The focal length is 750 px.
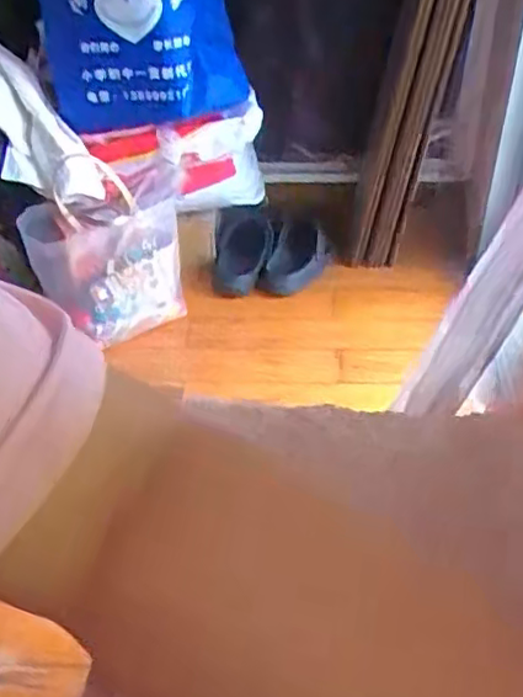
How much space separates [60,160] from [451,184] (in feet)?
2.956

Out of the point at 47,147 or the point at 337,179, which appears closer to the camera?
the point at 47,147

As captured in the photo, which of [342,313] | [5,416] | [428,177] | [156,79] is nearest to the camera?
[5,416]

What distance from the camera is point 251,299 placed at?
155.1 cm

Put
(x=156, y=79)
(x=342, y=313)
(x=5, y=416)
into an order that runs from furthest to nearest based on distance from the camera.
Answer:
(x=342, y=313) > (x=156, y=79) > (x=5, y=416)

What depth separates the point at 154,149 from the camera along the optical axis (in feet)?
4.298

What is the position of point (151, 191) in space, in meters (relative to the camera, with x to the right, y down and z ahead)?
(-0.201, -0.289, 1.383)

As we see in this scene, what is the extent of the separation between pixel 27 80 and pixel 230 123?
361 millimetres

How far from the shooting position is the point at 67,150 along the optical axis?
49.70 inches

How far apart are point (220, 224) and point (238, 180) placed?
11.2 centimetres

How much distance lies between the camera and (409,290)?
154.1 centimetres

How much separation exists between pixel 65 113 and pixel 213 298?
0.464 metres

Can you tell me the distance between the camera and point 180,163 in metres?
1.362

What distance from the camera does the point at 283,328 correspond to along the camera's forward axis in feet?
5.075

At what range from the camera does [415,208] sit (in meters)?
1.846

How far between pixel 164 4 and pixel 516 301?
91.2cm

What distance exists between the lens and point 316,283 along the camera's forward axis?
157.7cm

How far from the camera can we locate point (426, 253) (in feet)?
6.375

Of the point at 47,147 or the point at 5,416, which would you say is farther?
the point at 47,147

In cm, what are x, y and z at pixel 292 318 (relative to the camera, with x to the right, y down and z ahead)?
(6.3, -6.2, 153.3)

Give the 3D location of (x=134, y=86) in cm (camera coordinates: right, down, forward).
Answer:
(-20.9, -43.2, 123.7)

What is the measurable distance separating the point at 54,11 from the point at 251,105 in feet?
1.180

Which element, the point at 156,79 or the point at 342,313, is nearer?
the point at 156,79
